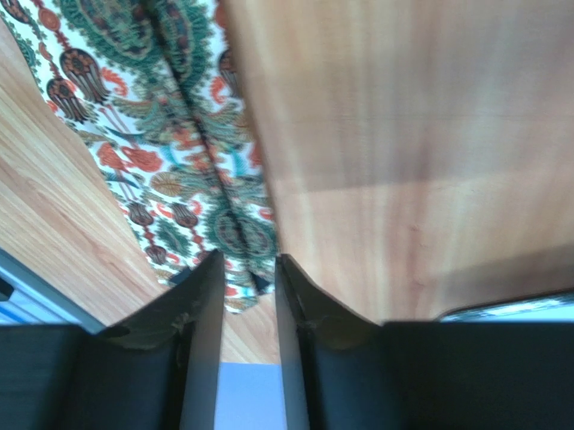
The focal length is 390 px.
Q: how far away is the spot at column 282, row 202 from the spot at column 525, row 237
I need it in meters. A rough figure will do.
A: Around 0.11 meters.
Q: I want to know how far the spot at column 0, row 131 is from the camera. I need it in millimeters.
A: That's 158 millimeters.
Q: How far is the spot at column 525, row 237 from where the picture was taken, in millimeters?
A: Maybe 183 millimeters.
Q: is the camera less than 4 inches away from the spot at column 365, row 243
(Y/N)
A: N
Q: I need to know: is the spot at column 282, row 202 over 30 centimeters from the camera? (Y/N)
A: N
